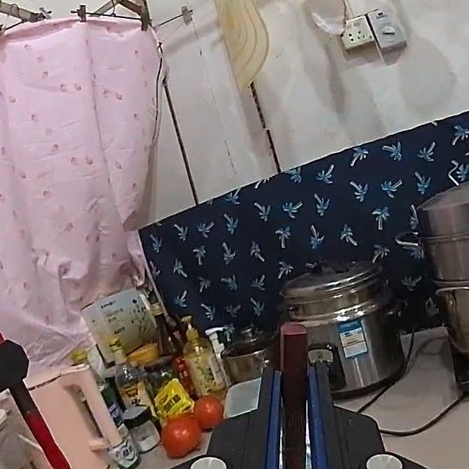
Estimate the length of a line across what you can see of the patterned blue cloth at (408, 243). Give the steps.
True size: about 52.2 cm
Edge pixels: (375, 141), (435, 326)
Size in pixels = sqrt((435 - 375)^2 + (326 - 141)^2) = 194 px
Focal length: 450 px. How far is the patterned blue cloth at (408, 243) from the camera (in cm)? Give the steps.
Depth = focal length * true size / size in pixels = 450 * 52.2 / 194 = 121.1 cm
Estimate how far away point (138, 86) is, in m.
1.24
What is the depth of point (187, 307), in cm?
135.1
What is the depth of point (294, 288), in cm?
94.3
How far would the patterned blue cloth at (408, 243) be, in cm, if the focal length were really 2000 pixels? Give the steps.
Depth = focal length * true size / size in pixels = 2000 * 52.2 / 194 = 538.1 cm
